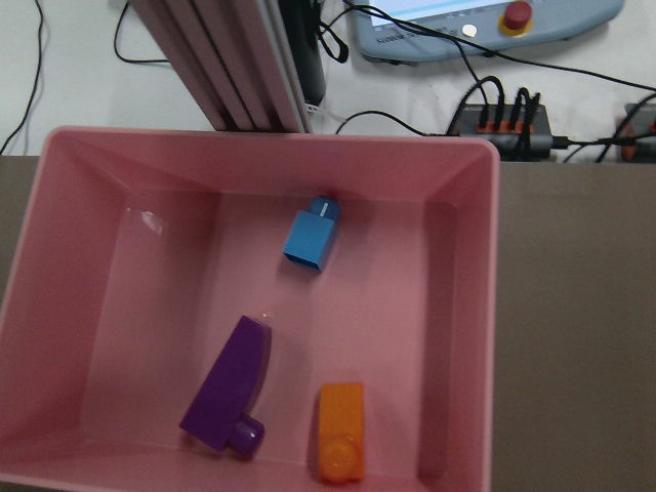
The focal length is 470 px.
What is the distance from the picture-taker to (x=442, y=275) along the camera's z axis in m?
0.39

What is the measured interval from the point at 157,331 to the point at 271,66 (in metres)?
0.25

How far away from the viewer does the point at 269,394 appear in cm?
38.2

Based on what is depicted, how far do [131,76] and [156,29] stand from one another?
17.09 inches

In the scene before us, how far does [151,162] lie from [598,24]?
0.51m

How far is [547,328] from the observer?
14.65 inches

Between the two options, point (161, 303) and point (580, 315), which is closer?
point (580, 315)

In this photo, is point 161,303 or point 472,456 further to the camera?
point 161,303

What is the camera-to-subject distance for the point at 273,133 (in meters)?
0.34

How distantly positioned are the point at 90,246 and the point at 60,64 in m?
0.38

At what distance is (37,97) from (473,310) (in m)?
0.62

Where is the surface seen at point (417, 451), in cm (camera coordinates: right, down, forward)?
(6.7, 15.6, 35.7)

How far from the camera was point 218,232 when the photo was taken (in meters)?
0.42

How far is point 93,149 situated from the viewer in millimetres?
372

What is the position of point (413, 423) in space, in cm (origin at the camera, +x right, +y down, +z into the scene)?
(6.4, 13.7, 36.2)

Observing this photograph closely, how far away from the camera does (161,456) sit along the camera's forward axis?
0.36m

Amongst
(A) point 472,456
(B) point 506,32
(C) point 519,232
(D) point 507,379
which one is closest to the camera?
(A) point 472,456

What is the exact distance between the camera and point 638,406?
0.35 m

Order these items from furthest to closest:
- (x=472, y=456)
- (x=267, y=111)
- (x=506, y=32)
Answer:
(x=506, y=32), (x=267, y=111), (x=472, y=456)

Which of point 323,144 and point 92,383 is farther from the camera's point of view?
point 92,383

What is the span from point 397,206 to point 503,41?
0.876 feet

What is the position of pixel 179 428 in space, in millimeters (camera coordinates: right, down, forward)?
(-121, 149, 383)

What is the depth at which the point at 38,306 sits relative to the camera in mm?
347
